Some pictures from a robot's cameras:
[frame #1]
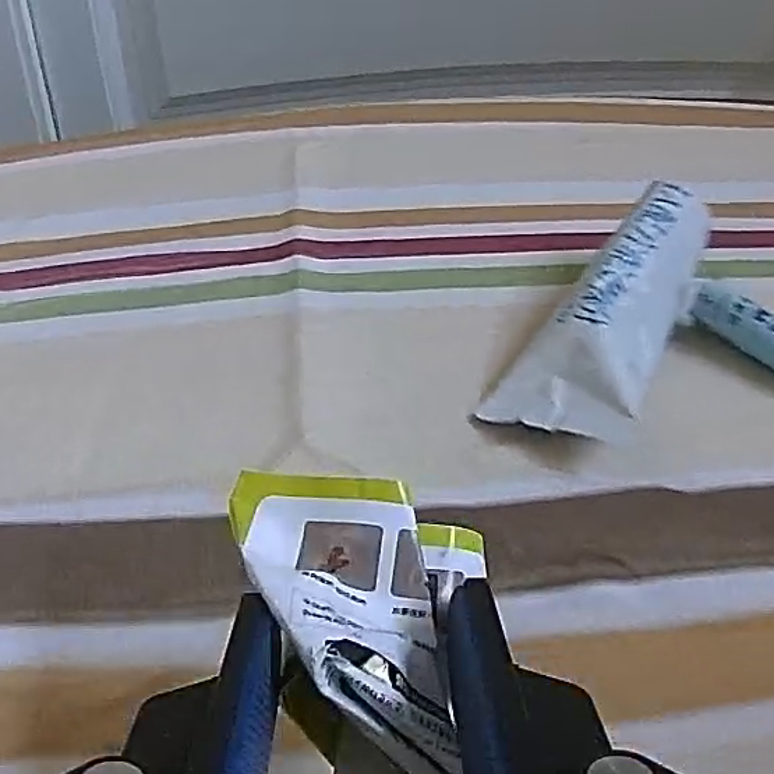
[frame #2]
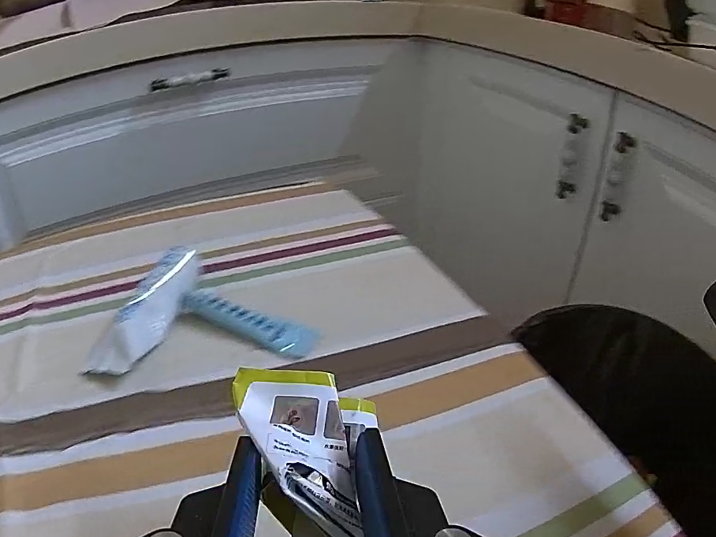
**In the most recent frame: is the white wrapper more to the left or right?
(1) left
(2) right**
1

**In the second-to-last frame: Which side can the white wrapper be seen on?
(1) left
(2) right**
2

